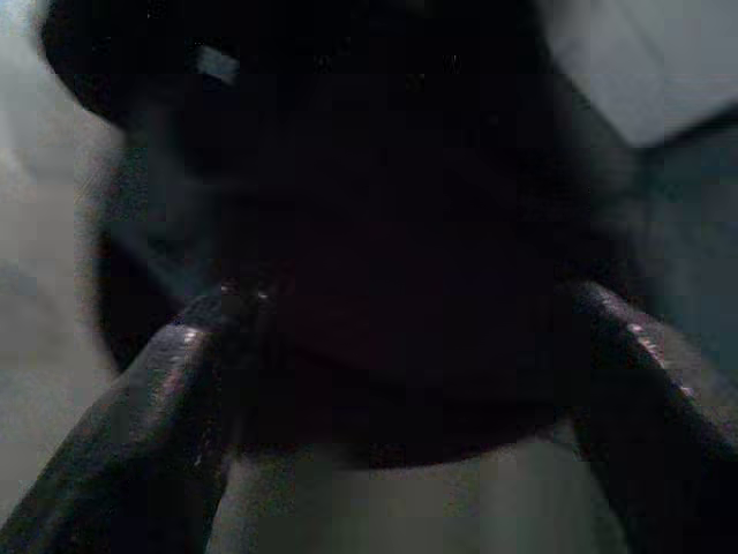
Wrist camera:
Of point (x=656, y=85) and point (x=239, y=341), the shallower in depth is point (x=239, y=341).
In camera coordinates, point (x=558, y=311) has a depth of 9.2 centimetres.
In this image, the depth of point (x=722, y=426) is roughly 5.8 centimetres.
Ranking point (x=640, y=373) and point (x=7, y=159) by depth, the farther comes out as point (x=7, y=159).
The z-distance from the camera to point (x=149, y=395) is 6.1 centimetres.
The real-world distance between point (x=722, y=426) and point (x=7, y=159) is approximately 95.7 centimetres.
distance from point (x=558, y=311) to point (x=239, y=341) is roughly 6.2 centimetres
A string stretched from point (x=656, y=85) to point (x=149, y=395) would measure 104.4 centimetres.
